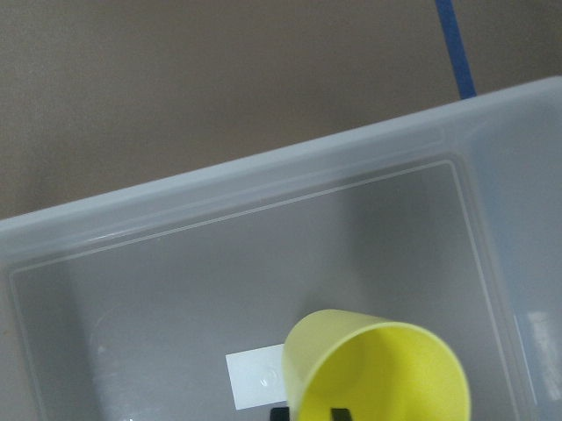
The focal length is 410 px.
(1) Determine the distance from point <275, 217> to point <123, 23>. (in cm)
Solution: 16.0
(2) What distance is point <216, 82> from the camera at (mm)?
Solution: 262
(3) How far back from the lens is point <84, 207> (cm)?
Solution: 16.0
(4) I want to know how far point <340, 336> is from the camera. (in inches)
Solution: 7.9
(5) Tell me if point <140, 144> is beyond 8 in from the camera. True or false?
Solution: true
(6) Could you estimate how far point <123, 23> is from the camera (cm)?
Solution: 26.4
